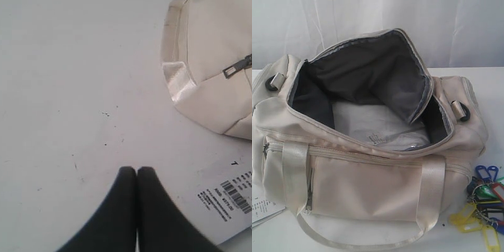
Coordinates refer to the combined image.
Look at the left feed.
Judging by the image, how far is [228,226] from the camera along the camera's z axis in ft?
0.775

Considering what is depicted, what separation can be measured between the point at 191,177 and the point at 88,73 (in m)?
0.177

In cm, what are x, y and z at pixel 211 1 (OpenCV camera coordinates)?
(9.8, -14.2, 34.6)

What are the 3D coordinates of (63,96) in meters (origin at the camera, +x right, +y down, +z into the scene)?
(-0.068, -0.032, 0.339)

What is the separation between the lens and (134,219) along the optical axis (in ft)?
0.289

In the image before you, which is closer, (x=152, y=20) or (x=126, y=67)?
(x=126, y=67)

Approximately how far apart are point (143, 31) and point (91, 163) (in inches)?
9.27

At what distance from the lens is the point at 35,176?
10.58 inches

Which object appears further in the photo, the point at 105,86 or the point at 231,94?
the point at 105,86

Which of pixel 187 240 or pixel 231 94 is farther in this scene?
pixel 231 94

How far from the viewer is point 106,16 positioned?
1.516 feet

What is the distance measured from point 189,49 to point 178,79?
0.035 meters

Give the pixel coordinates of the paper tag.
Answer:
(247, 200)

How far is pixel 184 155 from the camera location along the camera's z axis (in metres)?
0.282

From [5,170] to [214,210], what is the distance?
0.576 feet

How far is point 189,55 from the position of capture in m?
0.314

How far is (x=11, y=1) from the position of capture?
0.495m

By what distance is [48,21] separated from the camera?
451 millimetres
